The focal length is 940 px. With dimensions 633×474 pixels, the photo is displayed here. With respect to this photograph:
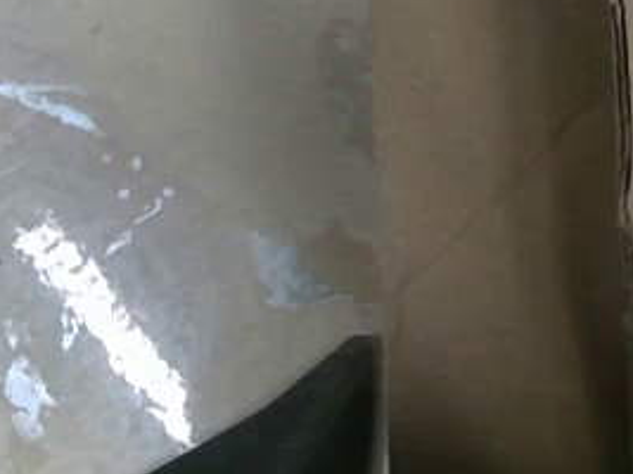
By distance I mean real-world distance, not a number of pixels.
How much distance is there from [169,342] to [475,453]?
14.4cm

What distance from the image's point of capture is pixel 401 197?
0.11 meters

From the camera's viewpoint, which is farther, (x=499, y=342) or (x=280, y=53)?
(x=280, y=53)

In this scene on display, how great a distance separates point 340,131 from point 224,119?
0.092ft

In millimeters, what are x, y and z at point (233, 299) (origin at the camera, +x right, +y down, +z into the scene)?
(-20, 16, 242)

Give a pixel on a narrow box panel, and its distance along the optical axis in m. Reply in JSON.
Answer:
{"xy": [499, 133], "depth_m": 0.107}

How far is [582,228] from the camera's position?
0.10 metres

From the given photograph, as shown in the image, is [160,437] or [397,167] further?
[160,437]

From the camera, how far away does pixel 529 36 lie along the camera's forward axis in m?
0.10

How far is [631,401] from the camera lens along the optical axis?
10.3cm

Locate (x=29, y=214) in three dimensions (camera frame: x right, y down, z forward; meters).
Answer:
(-0.066, -0.005, 0.237)

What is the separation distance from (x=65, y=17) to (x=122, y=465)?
110mm

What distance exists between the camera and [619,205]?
0.336ft

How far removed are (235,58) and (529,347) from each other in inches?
5.75

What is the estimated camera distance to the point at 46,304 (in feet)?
0.79

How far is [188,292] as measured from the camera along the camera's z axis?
0.792ft

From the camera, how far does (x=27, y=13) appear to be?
0.759 ft
